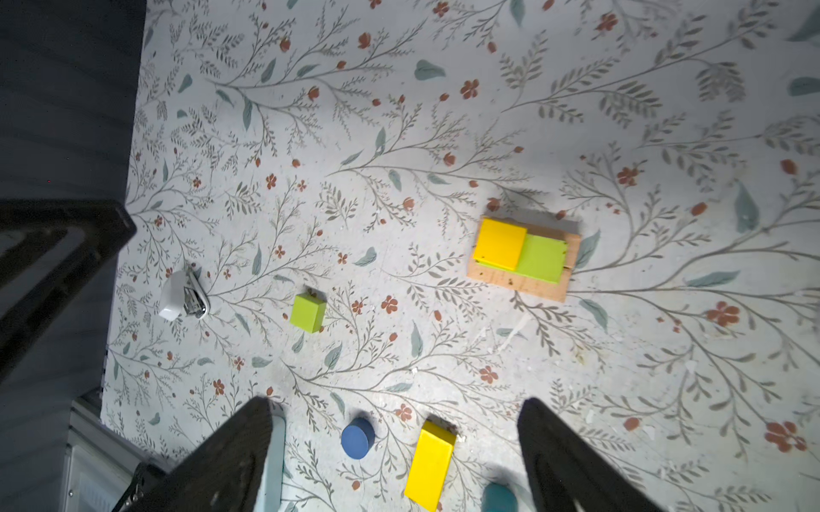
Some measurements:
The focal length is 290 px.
[request] To drag the green block at (x=542, y=258) toward the middle of the image, which side of it do you hold, right or left?
[reply] Left.
[request] Which of the image's two halves, right or left, should you print if you want the green block at (x=542, y=258) in the print?
[reply] Right.
[request] True or false: from the camera, it is false that the yellow cube at (x=437, y=441) is right of the lime-green cube at (x=308, y=306)?
[reply] False.
[request] To keep clear of the lime-green cube at (x=308, y=306), which way should the gripper head, left or right, from the camera's view?
[reply] Right.
[request] If you slide a card upward over the picture from the bottom, which of the green block at (x=542, y=258) or the yellow cube at (x=437, y=441) disappears later?
[reply] The green block.
